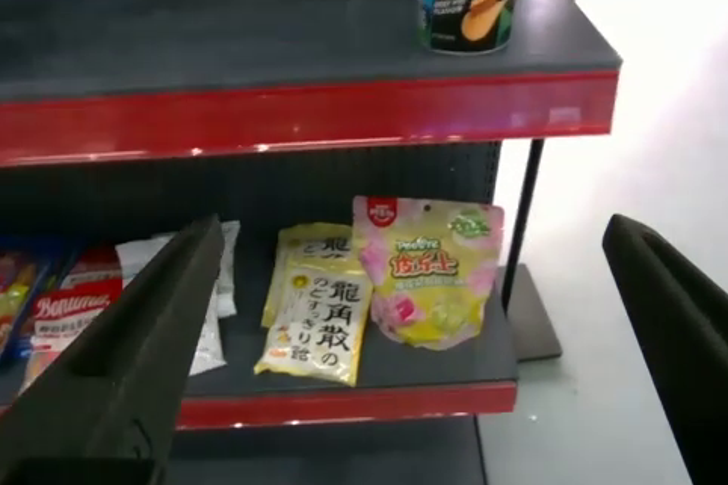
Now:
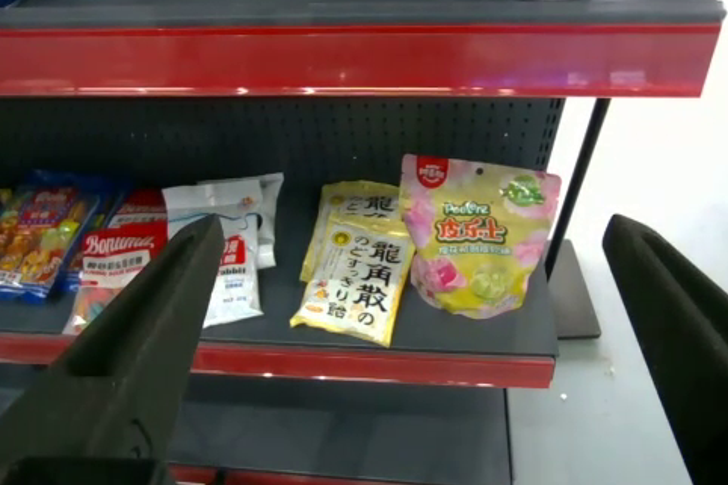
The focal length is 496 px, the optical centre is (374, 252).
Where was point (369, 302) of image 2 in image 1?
[332, 343]
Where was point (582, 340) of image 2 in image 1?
[544, 361]
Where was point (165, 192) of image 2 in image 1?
[119, 249]
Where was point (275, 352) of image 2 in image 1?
[243, 401]
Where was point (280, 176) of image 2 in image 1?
[236, 223]
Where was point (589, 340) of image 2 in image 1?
[551, 360]
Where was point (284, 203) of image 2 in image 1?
[241, 250]
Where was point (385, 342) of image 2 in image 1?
[351, 381]
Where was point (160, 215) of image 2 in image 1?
[115, 272]
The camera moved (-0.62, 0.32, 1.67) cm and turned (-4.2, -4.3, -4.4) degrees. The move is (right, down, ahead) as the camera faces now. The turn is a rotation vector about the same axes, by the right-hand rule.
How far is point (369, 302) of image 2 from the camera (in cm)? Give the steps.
Match in image 1: (332, 343)
Lens distortion: small
Without the rotation = (332, 343) rotated by (4.2, 4.3, 4.4) degrees = (364, 304)
Parallax in x = 364 − 369 = -5 px, too small to triangulate
Estimated depth ≈ 63.2 cm
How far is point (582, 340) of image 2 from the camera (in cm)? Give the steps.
Match in image 1: (544, 361)
Lens distortion: small
Without the rotation = (544, 361) rotated by (4.2, 4.3, 4.4) degrees = (576, 340)
Parallax in x = 576 − 582 = -6 px, too small to triangulate
Estimated depth ≈ 114.1 cm
